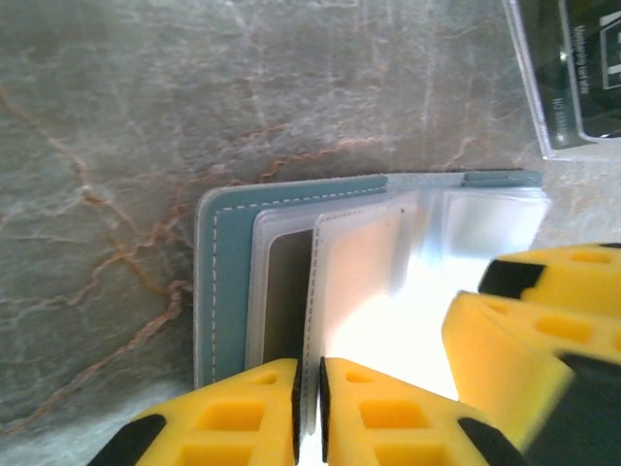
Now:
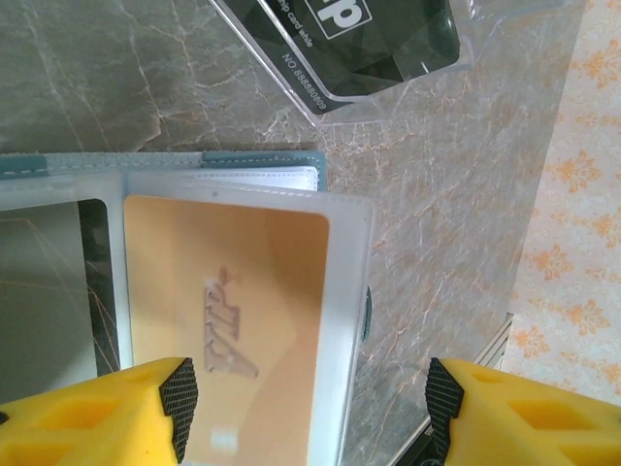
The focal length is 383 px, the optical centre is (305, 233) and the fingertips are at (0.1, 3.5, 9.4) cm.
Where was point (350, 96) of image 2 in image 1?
[597, 137]
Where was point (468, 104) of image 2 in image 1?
out of view
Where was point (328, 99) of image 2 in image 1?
[578, 137]
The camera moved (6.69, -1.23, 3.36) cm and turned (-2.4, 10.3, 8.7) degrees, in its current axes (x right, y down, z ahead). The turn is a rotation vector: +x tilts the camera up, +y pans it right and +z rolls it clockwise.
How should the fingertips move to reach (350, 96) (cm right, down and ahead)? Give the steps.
Match in image 1: (597, 137)
Lens distortion: small
With the camera's turn undone = (597, 137) rotated by (2.4, -10.3, -8.7) degrees = (487, 96)
Parallax in x = 487 - 350 = 137 px
Pixels from centre = 487 - 305 = 182 px
Depth = (focal length * move right - pixels from centre * move ahead) / parallax = (383 * 6.69 - 182 * 3.36) / 137 = (2562.27 - 611.52) / 137 = 1950.75 / 137 = 14.2 cm
Right of the camera = (x - centre x) * depth / focal length = (350 - 305) * 14.2 / 383 = 1.7 cm
Down from the camera = (y - centre y) * depth / focal length = (96 - 233) * 14.2 / 383 = -5.1 cm
Offset = (right, down, depth) - fingertips = (1.7, -5.1, 14.2) - (0.1, 3.5, 9.4) = (1.6, -8.6, 4.8) cm
If I closed now, would that point be between the fingertips? no
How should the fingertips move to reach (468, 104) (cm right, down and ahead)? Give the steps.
Match in image 1: out of view, so can't triangulate
Depth: about 26.6 cm
Right of the camera: about 11.4 cm
Down from the camera: about -9.1 cm
Offset = (right, down, depth) - fingertips = (11.4, -9.1, 26.6) - (0.1, 3.5, 9.4) = (11.3, -12.6, 17.2) cm
If I closed now, would that point be between the fingertips? no
